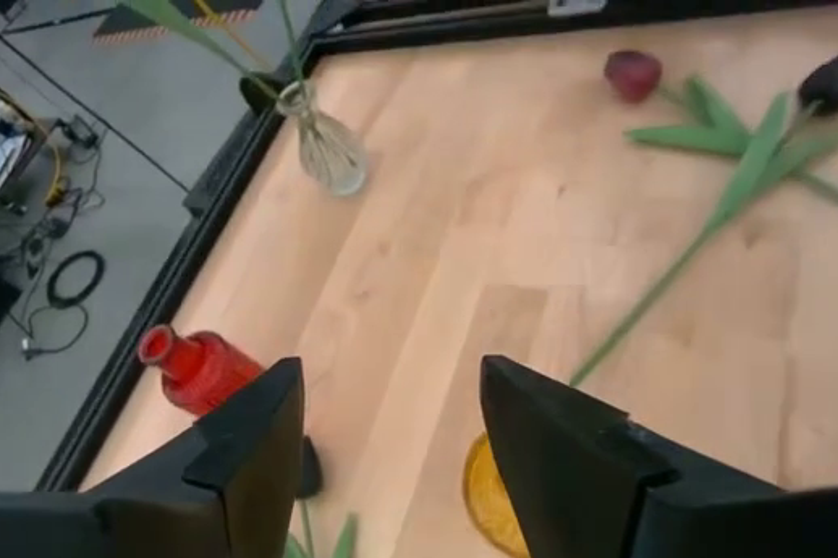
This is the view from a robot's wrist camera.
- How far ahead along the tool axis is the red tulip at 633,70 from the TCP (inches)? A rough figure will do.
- 14 inches
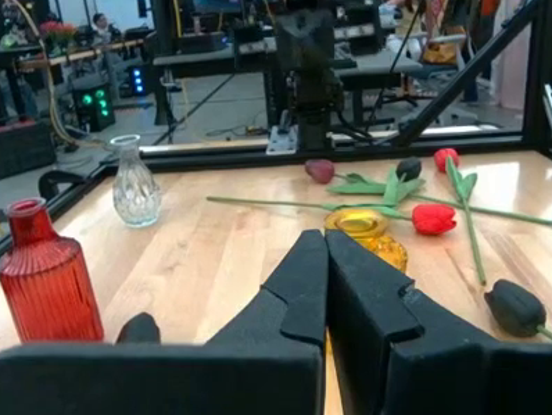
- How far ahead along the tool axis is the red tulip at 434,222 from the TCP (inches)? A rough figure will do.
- 14 inches
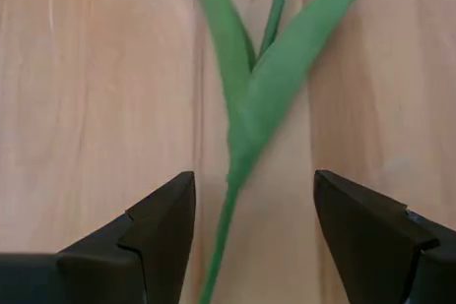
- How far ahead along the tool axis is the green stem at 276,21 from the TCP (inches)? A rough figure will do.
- 2 inches
